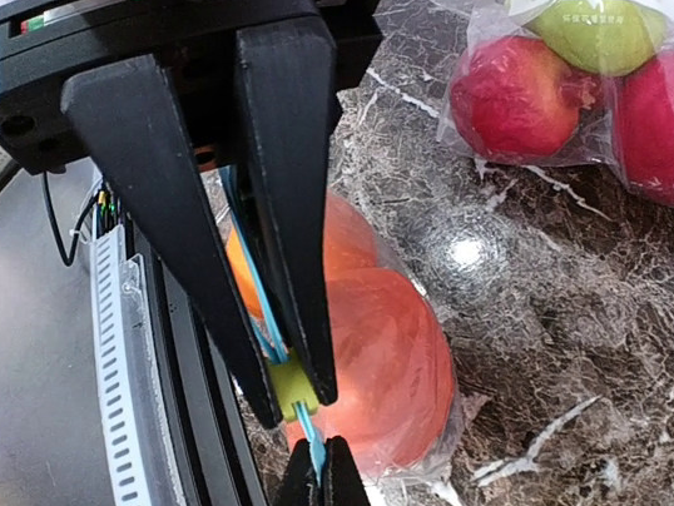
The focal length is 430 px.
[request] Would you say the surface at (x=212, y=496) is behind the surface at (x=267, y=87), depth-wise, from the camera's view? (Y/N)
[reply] Y
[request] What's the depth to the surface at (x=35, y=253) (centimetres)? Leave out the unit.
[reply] 43.8
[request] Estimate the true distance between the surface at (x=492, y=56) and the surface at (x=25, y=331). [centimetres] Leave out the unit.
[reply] 49.2
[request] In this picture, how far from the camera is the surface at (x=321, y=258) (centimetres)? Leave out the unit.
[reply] 8.2
